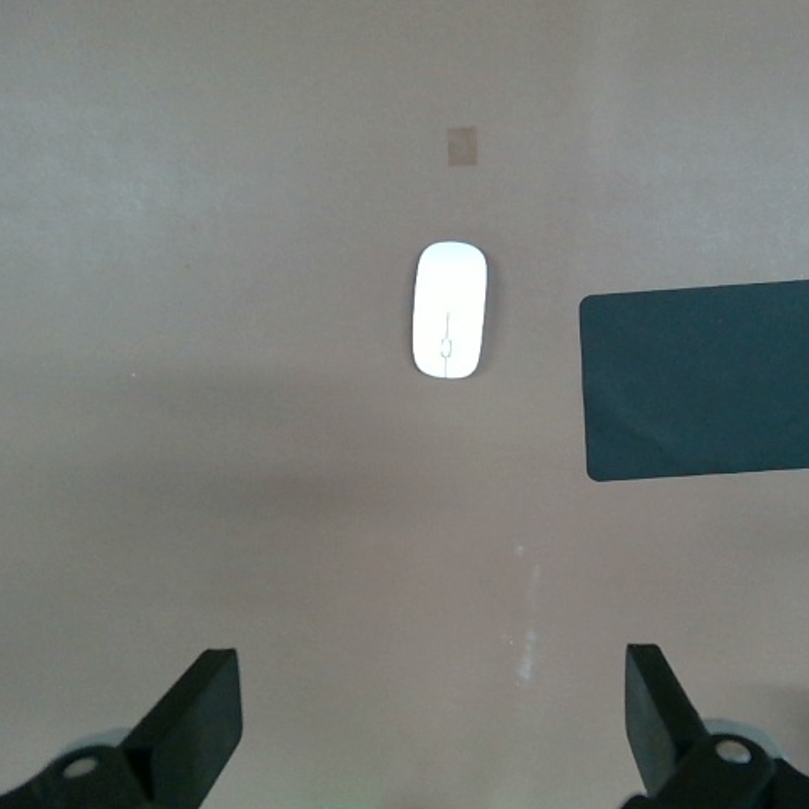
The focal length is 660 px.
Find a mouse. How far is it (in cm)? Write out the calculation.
Location: (450, 273)
Endpoints: (443, 378), (453, 242)
Size in pixels = √((453 - 443)² + (378 - 242)²) = 136 px
Real size ≈ 11.3 cm
Depth = focal length · real size / size in pixels = 660 · 11.3 / 136 = 54.8 cm
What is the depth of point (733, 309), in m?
0.545
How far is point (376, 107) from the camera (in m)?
0.525
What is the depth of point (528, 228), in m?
0.540
